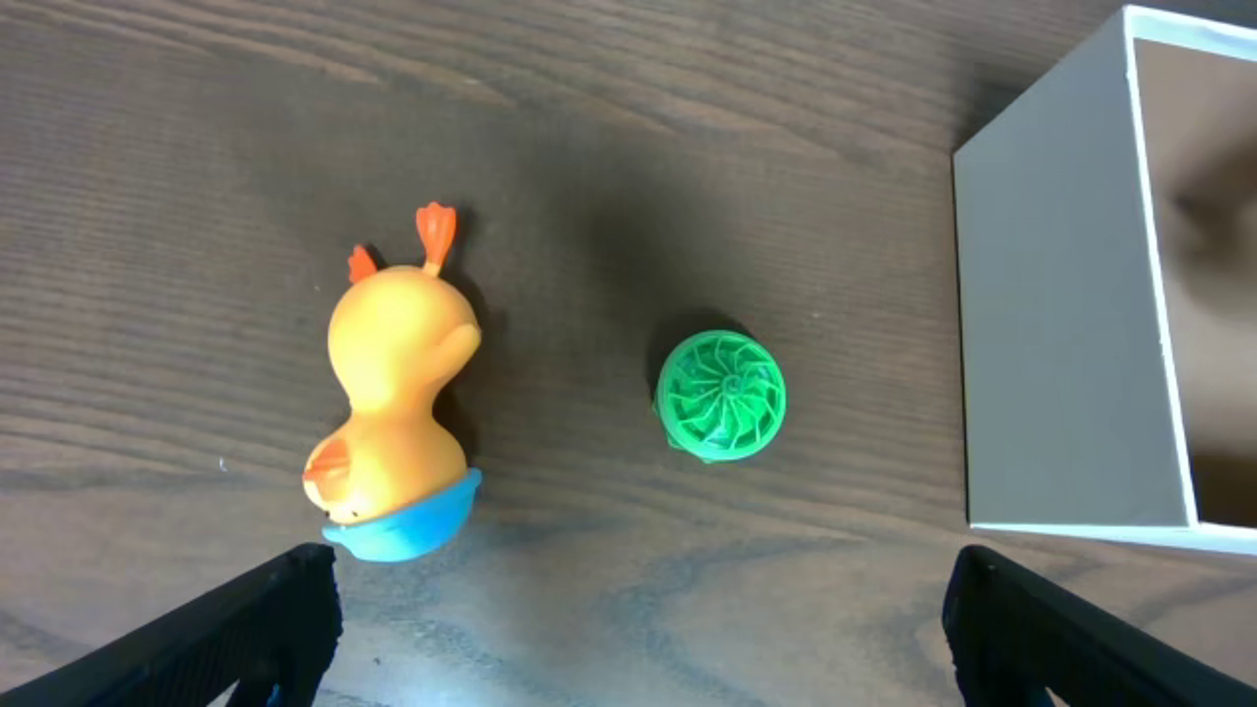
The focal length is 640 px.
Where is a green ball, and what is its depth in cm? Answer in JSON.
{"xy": [721, 383], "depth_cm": 24.7}
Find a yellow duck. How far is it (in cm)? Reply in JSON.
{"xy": [389, 482], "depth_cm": 20.4}
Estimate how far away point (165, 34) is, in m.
0.279
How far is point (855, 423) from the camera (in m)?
0.283
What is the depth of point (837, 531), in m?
0.270
